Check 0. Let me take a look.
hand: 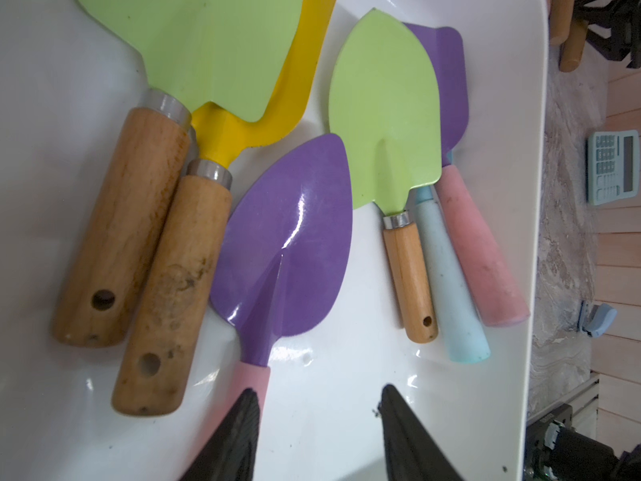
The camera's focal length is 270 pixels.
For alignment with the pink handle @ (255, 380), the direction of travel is left.
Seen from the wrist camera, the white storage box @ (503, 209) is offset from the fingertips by 12 cm to the right.
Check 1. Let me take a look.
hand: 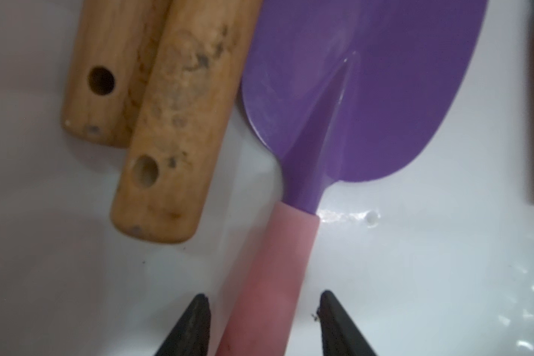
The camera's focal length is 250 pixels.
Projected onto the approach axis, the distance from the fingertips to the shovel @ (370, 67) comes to 3 cm.
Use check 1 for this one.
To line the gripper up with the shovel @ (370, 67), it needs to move 4 cm to the right.
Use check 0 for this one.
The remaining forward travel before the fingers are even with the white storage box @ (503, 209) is 11 cm.
